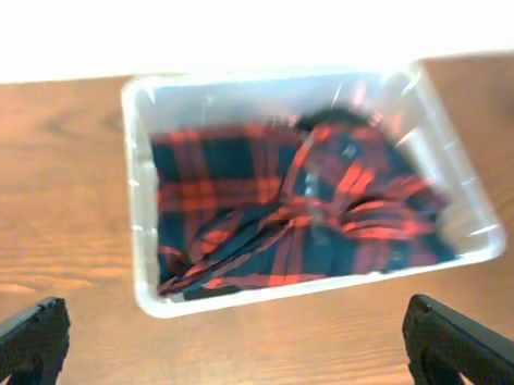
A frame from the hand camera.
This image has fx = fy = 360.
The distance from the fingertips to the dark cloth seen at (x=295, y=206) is twenty-seven centimetres.
